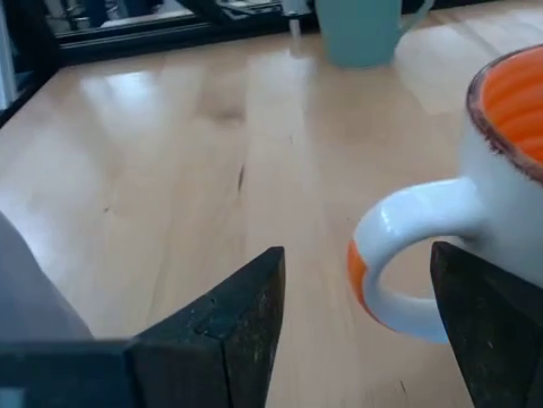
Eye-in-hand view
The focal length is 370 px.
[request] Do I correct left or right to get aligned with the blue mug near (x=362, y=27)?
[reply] Right.
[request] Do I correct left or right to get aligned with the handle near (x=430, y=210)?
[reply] Right.
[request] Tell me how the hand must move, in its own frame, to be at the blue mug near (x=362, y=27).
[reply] Right: 2.8 cm, then up: 8.8 cm, then forward: 26.5 cm.
